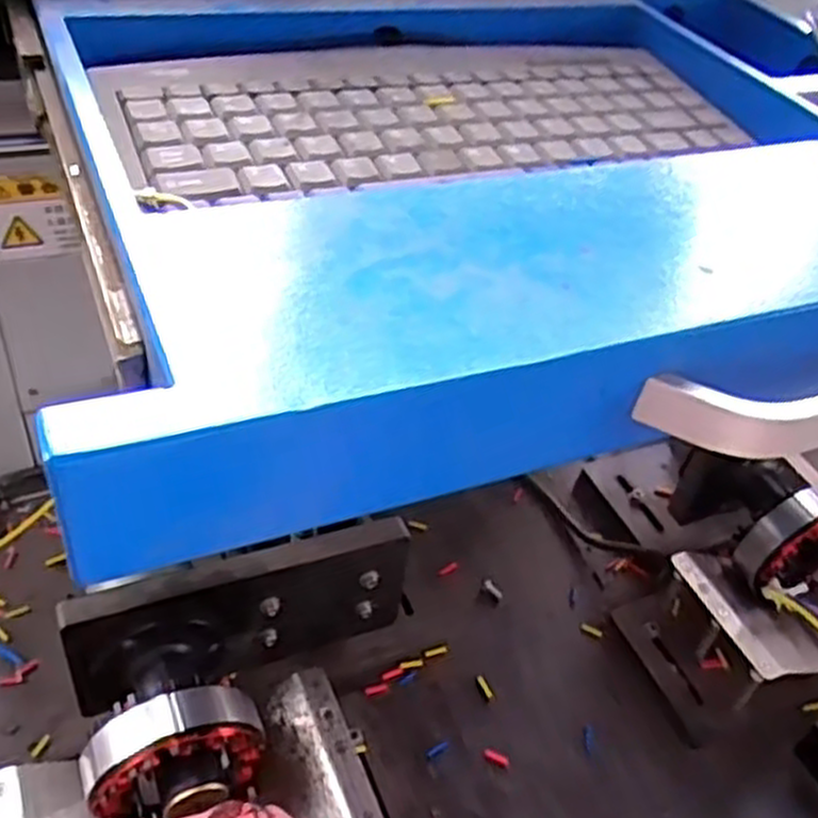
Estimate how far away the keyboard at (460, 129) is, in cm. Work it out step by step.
Edge pixels: (116, 138), (697, 92)
Actual size: about 26.8 cm
Apparent size = sqrt((697 - 116)^2 + (138 - 92)^2) = 583 px
Focal length: about 850 px
Distance = focal length * actual size / apparent size = 850 * 26.8 / 583 = 39.1 cm
